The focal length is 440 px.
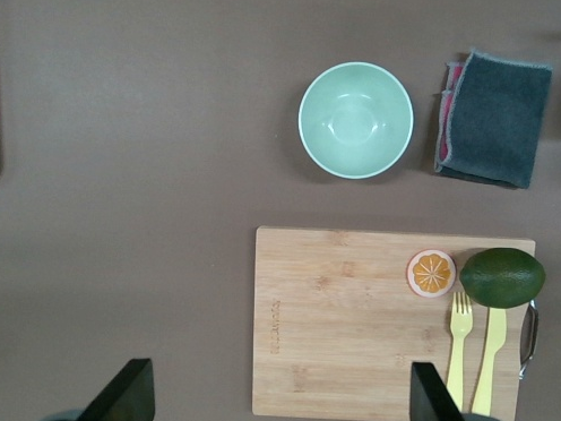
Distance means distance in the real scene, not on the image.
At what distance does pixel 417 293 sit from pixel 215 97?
33.2 centimetres

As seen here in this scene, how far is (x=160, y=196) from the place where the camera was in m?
0.539

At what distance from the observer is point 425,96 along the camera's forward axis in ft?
1.625

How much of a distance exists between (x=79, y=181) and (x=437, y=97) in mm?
437

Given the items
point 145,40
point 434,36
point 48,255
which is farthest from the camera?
point 48,255

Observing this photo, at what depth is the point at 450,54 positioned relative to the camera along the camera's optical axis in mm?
487

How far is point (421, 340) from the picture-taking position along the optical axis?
1.699 feet

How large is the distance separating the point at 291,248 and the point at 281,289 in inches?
2.02

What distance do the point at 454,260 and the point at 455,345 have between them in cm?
10.5

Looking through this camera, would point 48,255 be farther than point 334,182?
Yes

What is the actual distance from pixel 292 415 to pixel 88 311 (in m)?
0.287

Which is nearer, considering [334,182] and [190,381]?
[334,182]

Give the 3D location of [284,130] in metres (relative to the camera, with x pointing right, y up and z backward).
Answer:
(0.005, 0.093, -0.516)

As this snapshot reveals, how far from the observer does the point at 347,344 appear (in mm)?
527

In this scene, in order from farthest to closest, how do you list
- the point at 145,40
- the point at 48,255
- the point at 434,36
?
the point at 48,255 > the point at 145,40 > the point at 434,36

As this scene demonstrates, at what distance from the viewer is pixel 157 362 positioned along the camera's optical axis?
0.564m

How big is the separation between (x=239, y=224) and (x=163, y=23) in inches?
9.80

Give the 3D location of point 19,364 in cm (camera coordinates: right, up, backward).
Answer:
(-33.3, -19.8, -58.3)

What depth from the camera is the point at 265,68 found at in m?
0.510

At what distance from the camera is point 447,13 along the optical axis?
48.3cm

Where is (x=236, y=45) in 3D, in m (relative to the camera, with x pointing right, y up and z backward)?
(-0.050, 0.190, -0.510)

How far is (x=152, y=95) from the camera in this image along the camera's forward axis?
1.727 feet

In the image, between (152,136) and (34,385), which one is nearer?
(152,136)
